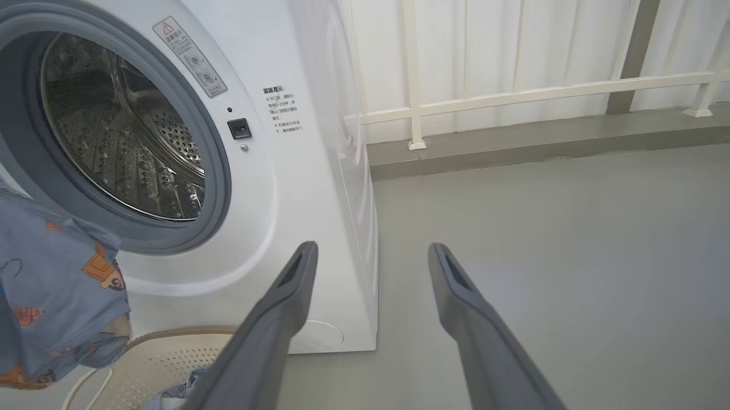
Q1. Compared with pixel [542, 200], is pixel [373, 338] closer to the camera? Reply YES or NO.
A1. YES.

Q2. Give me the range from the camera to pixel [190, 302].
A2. Roughly 0.445 m.

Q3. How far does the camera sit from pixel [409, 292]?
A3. Approximately 0.619 m.

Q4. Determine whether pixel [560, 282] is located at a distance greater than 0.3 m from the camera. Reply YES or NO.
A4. YES.

